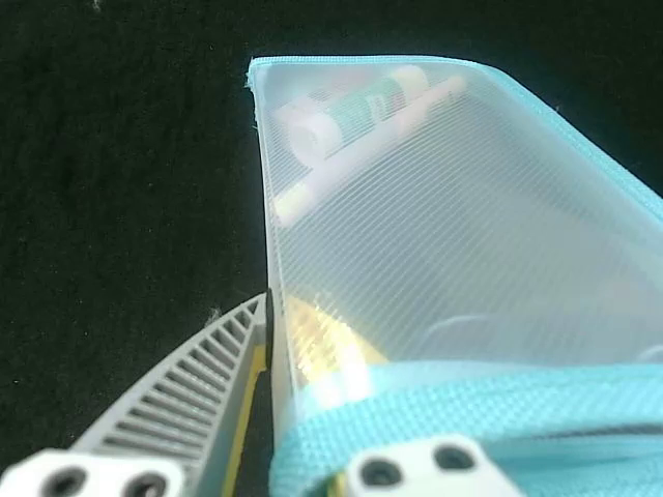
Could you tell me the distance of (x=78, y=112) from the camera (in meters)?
0.244

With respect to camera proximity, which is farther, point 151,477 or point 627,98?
point 627,98

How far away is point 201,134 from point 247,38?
0.193 feet

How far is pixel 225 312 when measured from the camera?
0.229 m

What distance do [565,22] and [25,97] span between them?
0.297 m

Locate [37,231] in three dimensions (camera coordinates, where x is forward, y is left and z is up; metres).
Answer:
(0.233, 0.139, 0.005)

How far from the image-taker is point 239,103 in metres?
0.249

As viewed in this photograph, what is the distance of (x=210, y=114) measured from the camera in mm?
248

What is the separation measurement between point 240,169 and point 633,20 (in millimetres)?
241

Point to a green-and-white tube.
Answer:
[347, 109]

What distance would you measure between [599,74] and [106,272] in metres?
0.285

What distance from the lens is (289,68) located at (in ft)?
0.827

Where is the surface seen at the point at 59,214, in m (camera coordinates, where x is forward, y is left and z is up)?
(0.235, 0.129, 0.013)

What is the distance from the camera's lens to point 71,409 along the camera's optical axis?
0.720ft

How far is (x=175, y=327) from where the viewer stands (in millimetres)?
228

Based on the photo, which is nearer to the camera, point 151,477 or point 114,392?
point 151,477

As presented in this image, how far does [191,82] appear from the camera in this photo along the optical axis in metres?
0.250

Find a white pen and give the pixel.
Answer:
[352,155]
